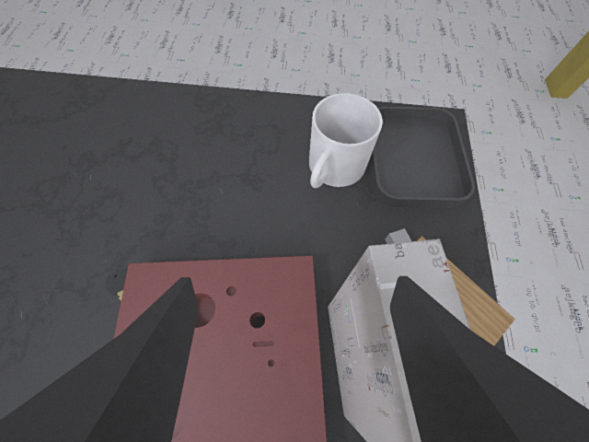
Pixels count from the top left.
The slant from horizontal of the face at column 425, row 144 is 0°.
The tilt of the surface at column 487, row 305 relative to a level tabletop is 0°.
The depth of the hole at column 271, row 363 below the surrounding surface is 5 mm.
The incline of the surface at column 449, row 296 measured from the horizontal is 0°.
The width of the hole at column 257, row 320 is 17 mm.
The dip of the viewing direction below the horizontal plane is 65°.
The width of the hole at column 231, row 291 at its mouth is 11 mm.
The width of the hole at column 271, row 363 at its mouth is 7 mm.
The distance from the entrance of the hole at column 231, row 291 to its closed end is 6 mm.
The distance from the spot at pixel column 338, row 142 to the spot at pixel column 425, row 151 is 134 mm.
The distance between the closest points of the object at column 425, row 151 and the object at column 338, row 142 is 6 mm.
